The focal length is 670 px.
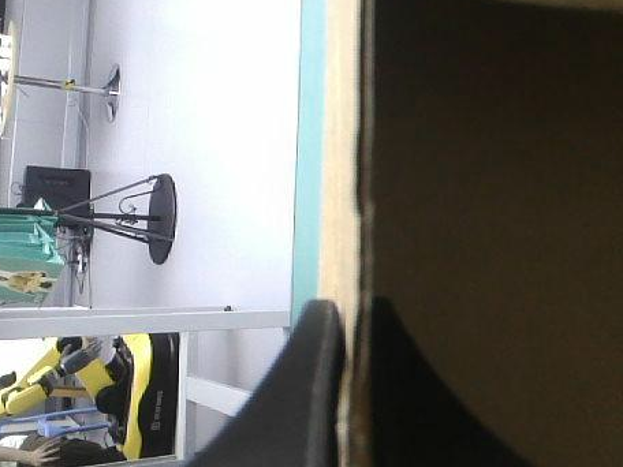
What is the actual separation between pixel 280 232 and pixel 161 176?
1.113 meters

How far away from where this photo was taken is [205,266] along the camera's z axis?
2.592 metres

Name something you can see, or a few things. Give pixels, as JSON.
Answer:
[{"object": "box", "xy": [346, 82]}]

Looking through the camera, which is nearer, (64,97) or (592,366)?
(592,366)

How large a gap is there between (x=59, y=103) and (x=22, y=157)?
365 mm

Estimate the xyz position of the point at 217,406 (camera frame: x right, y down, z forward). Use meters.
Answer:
(-0.288, 0.534, 2.188)

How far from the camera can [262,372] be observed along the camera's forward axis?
213.2 cm

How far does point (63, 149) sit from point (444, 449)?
407.9cm

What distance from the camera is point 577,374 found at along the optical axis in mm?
148

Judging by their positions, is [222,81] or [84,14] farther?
[84,14]

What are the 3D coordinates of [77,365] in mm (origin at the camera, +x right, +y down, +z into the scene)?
(-801, 447, 2434)

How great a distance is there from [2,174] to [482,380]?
3.898 m

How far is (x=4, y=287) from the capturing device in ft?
7.466

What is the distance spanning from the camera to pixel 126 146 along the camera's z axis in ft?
11.643

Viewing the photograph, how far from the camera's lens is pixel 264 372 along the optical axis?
2122mm

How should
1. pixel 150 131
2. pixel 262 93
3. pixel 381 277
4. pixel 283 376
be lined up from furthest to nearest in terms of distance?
pixel 150 131 → pixel 262 93 → pixel 381 277 → pixel 283 376

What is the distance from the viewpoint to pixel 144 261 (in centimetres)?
317.9

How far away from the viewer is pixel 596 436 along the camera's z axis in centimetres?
14.8
